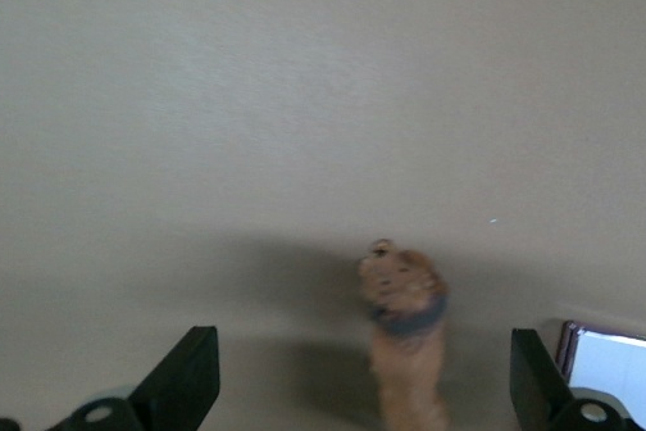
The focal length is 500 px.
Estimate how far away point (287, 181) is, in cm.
24.8
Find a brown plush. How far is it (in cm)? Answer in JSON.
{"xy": [403, 286], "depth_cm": 18.5}
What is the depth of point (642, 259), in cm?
27.1
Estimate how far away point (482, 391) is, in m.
0.26
